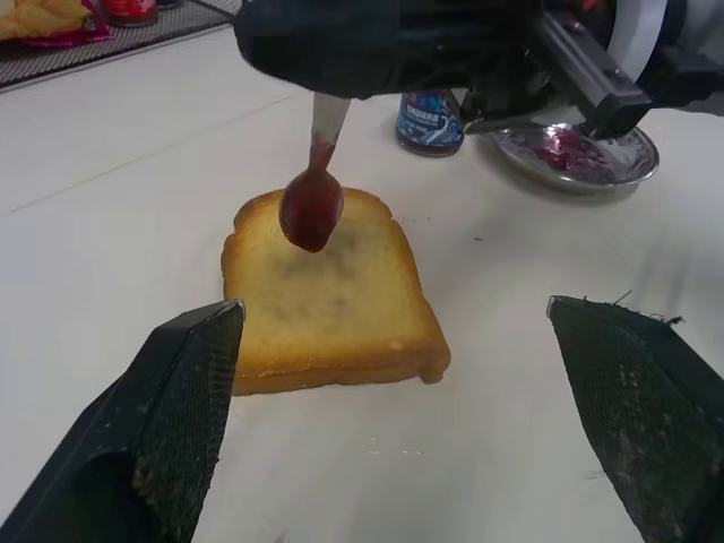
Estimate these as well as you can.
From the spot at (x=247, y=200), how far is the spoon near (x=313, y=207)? 130 mm
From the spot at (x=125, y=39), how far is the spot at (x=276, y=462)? 461 mm
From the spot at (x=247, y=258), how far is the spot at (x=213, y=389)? 161 mm
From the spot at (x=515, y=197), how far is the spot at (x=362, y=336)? 186 mm
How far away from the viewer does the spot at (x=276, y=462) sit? 186 mm
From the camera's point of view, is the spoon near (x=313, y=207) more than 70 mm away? yes
